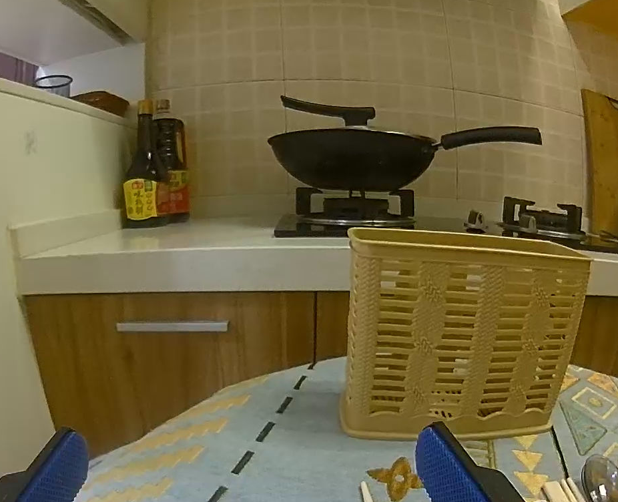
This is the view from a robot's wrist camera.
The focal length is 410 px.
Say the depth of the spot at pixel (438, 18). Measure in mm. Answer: about 990 mm
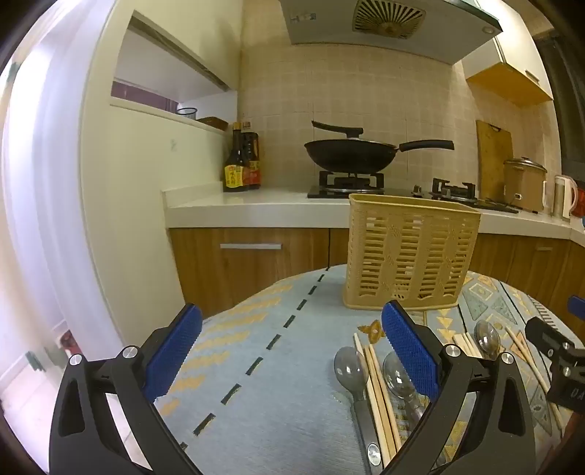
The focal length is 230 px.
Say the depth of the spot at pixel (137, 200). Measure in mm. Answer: about 395 mm
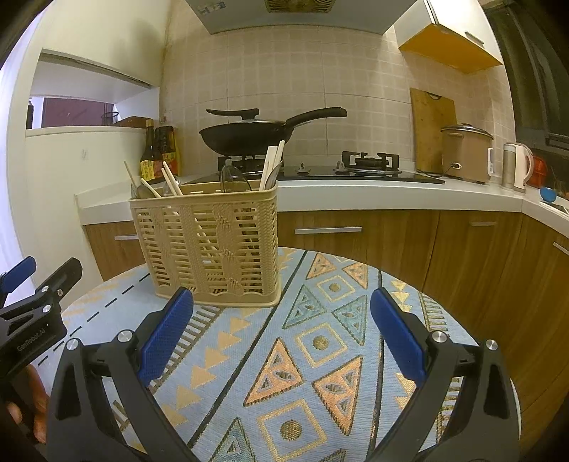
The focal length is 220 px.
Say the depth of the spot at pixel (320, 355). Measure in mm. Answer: about 190 mm
